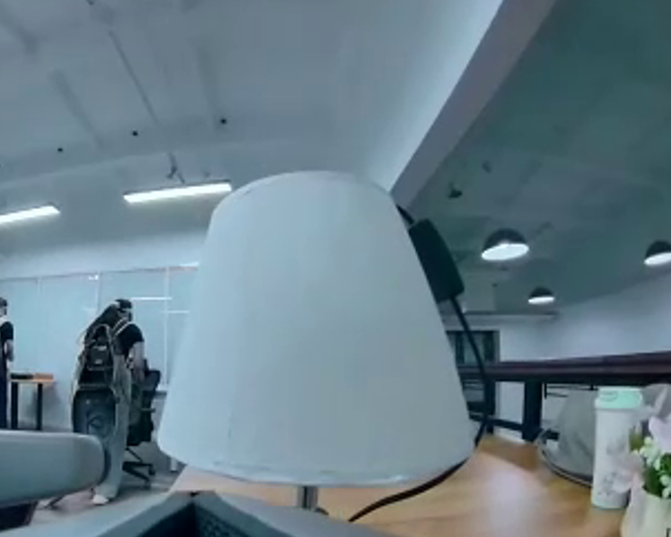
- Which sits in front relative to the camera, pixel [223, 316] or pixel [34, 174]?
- Pixel [223, 316].
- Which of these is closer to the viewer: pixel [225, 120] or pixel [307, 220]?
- Pixel [307, 220].
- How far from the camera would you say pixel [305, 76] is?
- 3.14 m.
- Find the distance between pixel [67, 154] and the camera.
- 3.23 m.
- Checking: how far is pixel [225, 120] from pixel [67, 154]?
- 2.06 m.
